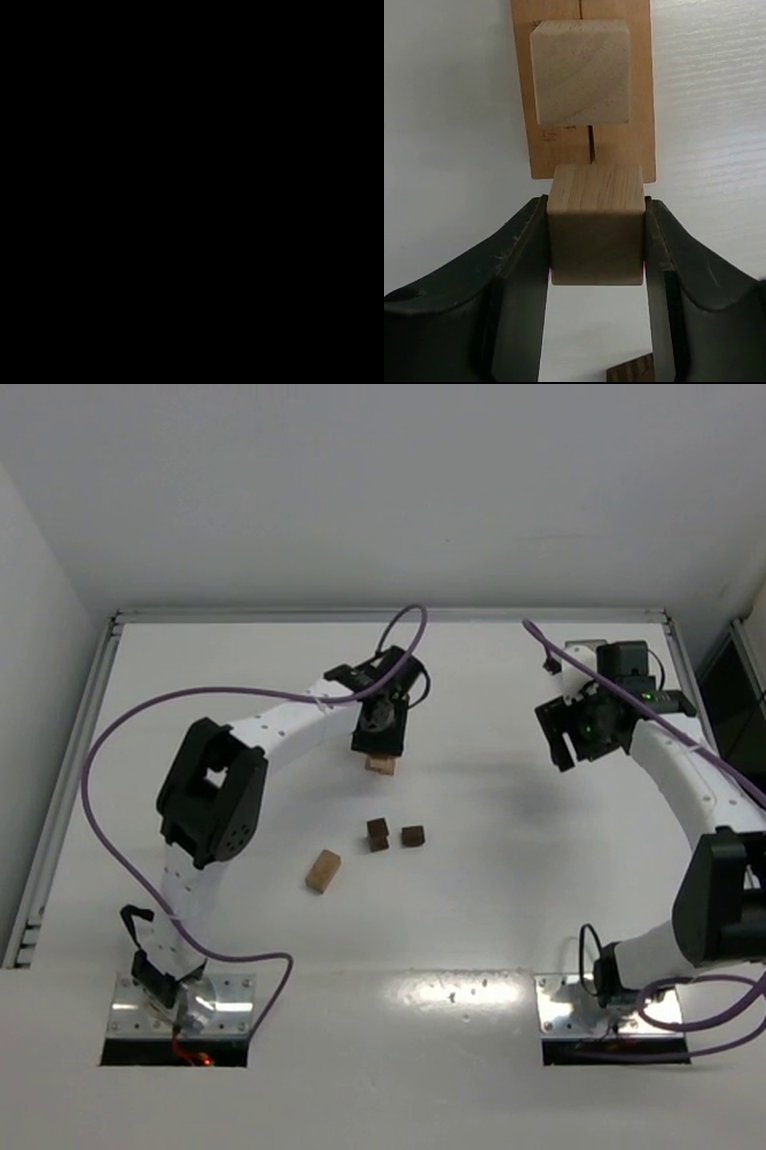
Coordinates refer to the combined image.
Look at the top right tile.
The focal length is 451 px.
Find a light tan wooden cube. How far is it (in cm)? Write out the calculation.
Pixel: (596, 248)
Endpoints: (596, 163), (596, 285)
Size in pixels = 285 − 163 = 122 px
True size ≈ 3.9 cm
Depth = focal length × true size / size in pixels = 451 × 3.9 / 122 = 14.4 cm
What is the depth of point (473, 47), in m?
0.177
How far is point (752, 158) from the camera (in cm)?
19.9
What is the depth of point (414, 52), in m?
0.177
